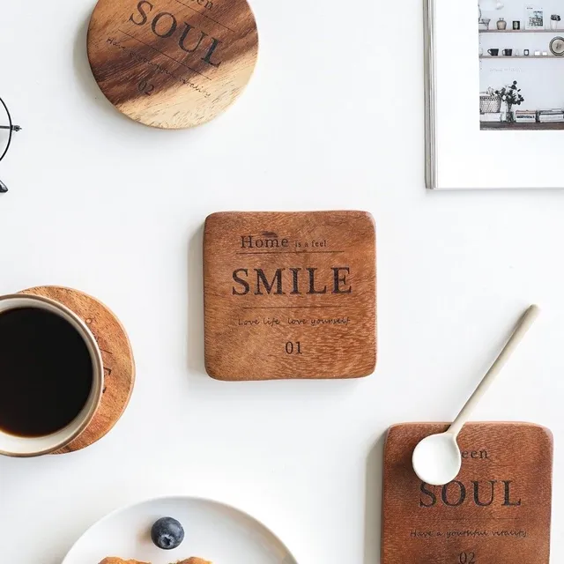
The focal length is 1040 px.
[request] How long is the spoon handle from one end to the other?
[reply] 0.084 m
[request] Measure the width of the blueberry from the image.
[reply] 0.018 m
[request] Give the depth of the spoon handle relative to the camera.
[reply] 0.564 m
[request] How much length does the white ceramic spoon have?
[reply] 0.113 m
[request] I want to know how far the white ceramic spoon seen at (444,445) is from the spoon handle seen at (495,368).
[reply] 0.050 m
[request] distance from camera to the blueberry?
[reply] 0.557 m
